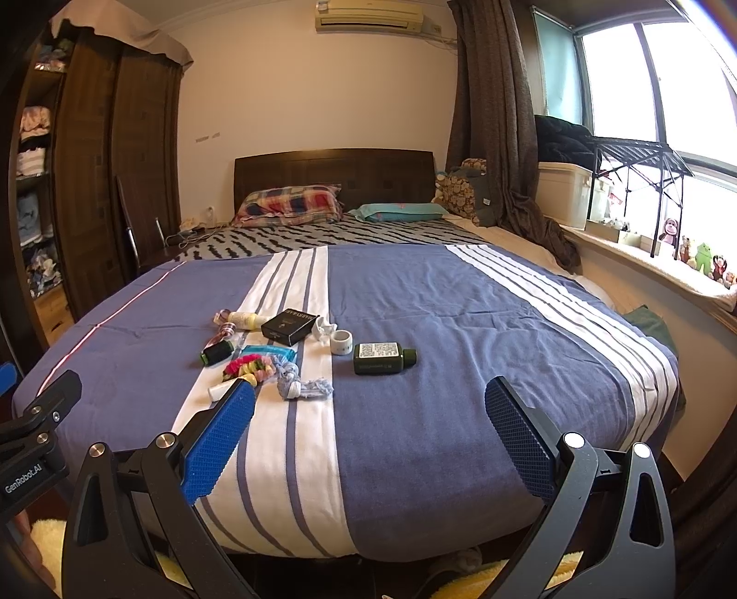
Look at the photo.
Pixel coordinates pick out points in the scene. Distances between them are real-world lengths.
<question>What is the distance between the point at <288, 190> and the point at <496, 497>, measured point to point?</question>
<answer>Approximately 179.1 centimeters</answer>
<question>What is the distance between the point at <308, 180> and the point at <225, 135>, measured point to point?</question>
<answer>Approximately 79.4 centimeters</answer>
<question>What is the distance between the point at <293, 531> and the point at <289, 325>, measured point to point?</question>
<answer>Approximately 31.2 centimeters</answer>
